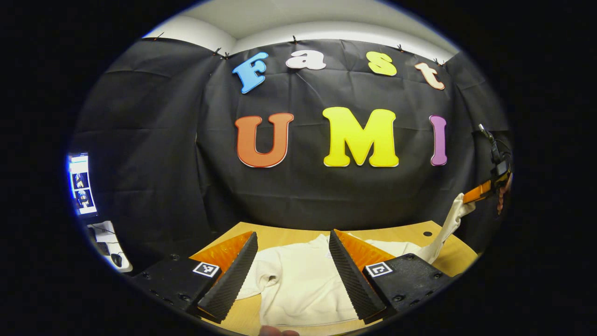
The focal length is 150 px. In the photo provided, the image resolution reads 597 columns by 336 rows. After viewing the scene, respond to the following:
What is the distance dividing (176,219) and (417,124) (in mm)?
1229

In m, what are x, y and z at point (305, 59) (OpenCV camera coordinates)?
(0.032, -0.502, 0.434)

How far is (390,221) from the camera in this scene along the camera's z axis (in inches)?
20.64

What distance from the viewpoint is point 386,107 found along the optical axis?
438 millimetres

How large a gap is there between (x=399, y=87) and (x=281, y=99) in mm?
492

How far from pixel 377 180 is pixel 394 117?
11.14 inches

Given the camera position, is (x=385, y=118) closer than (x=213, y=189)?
Yes

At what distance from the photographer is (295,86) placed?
46.8 cm

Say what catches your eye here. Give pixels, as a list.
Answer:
- lit monitor (82,184)
- cream garment (299,284)
- wooden worktop (280,233)

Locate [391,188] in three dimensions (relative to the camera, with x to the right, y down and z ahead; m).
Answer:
(0.365, 0.079, 0.498)

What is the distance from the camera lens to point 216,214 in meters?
0.68

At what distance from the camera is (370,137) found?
47.4 cm

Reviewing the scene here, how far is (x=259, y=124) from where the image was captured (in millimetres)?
538

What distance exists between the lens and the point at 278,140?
1.742 ft

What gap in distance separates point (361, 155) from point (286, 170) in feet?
0.92

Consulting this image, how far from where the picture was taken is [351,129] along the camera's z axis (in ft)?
1.57
